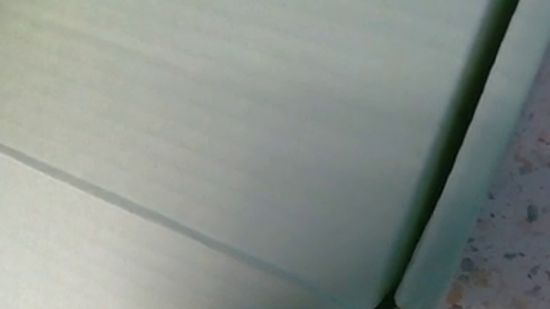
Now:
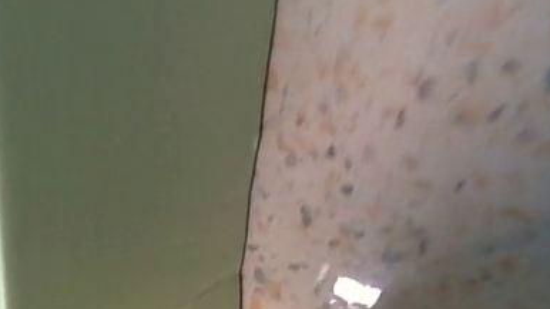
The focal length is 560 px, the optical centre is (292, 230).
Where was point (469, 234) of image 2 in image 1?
out of view
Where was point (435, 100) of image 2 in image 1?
out of view
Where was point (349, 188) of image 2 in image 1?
out of view
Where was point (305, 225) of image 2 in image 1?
[529, 220]
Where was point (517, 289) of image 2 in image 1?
out of view
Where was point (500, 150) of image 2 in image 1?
out of view
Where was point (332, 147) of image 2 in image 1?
out of view
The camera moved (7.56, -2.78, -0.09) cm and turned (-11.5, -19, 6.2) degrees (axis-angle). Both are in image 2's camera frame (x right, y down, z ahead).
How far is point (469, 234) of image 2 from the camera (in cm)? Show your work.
Match in image 1: out of view, so can't triangulate
Depth ≈ 7.0 cm
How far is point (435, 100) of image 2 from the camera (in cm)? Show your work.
Match in image 1: out of view, so can't triangulate
Depth ≈ 6.8 cm
